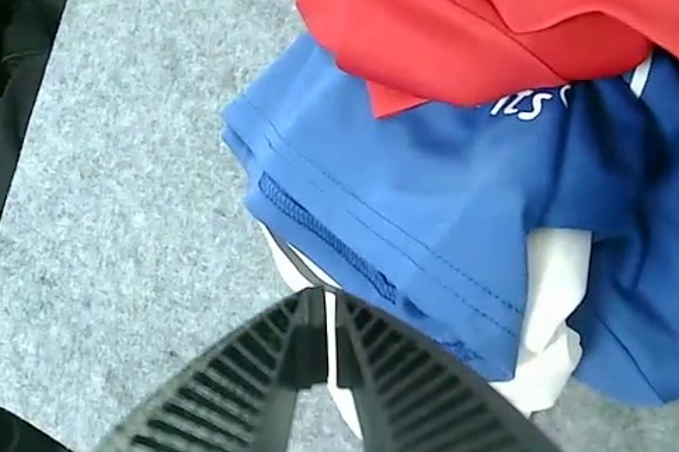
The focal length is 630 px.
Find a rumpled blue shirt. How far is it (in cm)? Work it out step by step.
Position in the image: (452, 209)
Opposite edges: (510, 377), (524, 92)
Apparent size = sqrt((524 - 510)^2 + (377 - 92)^2) = 285 px
True size: about 10.0 cm
Distance from the camera = focal length * true size / apparent size = 630 * 10.0 / 285 = 22.1 cm
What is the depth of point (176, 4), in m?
0.377
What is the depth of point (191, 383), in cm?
10.2
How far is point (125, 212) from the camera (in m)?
0.373
